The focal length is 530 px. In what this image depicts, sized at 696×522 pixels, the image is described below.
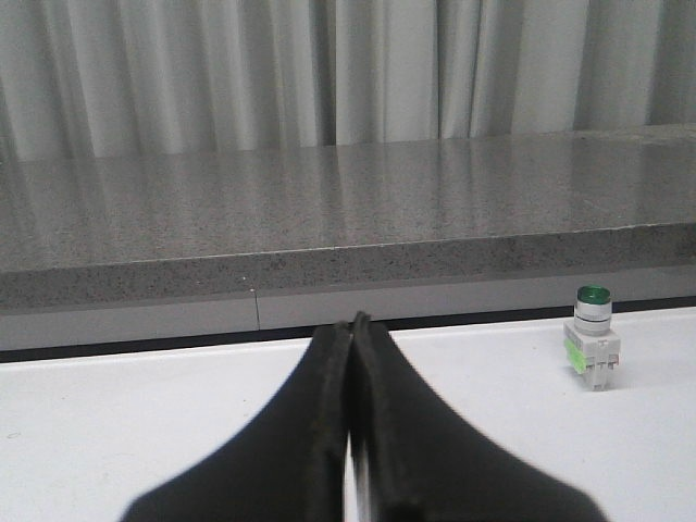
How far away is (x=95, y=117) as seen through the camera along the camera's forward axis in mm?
1053

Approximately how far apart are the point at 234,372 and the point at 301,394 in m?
0.43

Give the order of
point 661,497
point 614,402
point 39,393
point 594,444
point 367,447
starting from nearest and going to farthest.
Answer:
point 367,447, point 661,497, point 594,444, point 614,402, point 39,393

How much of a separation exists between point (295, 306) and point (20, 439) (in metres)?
0.25

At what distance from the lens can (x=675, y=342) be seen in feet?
1.62

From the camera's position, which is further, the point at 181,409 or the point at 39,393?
the point at 39,393

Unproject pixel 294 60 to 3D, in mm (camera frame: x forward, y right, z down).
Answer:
(1057, -108, -349)

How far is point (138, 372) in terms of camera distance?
50.6 centimetres

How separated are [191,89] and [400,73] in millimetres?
418

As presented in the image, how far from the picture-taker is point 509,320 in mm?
555

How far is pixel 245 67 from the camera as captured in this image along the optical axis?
103.8cm

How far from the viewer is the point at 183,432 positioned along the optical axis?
1.377ft

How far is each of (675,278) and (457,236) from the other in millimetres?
234

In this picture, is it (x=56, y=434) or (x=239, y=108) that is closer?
(x=56, y=434)

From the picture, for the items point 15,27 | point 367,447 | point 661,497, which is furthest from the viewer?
point 15,27

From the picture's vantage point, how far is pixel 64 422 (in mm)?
440

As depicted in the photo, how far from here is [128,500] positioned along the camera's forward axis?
0.36 meters

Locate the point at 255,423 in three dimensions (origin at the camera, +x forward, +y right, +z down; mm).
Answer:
(80, -14, 28)

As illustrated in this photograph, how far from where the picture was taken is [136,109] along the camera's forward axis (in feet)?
3.57

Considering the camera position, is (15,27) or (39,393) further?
(15,27)

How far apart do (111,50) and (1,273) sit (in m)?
0.68

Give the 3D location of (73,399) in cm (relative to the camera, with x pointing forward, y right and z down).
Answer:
(47.1, -24.1, 14.3)

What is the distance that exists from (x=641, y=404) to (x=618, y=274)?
166 mm
